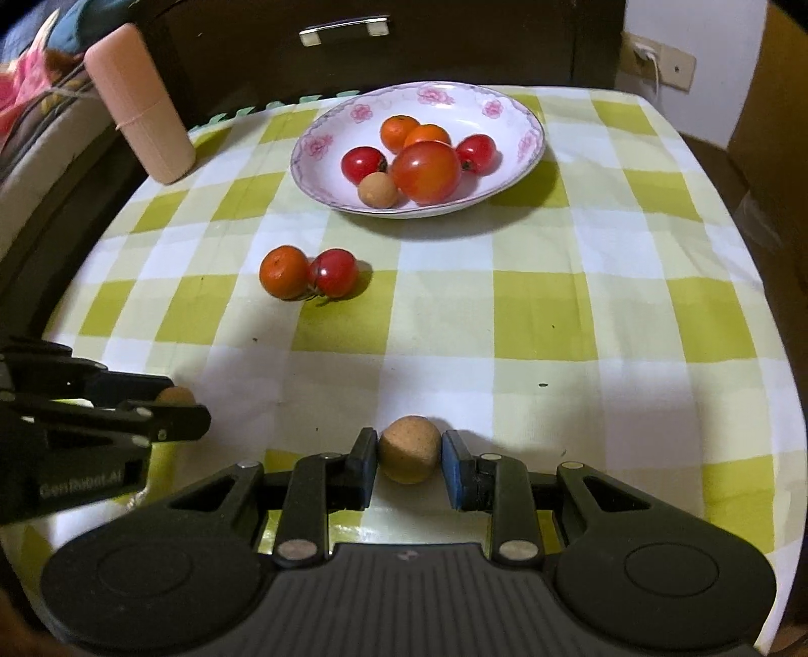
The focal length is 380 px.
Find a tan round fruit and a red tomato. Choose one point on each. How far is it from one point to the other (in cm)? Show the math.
Tan round fruit: pixel (409, 449), depth ≈ 13.0 cm
Red tomato: pixel (334, 272), depth ≈ 19.9 cm
Offset across the image ≈ 8.7 cm
Depth offset = 19.9 − 13.0 = 6.9 cm
Distance = √(offset across the image² + depth offset²) = √(8.7² + 6.9²) = 11.1 cm
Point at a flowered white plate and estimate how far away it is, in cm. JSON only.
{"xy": [313, 167], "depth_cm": 24.7}
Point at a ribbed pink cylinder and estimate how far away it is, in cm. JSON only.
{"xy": [139, 101], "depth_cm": 21.7}
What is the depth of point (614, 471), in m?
0.149
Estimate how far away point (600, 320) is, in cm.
18.4
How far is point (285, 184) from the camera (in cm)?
27.4
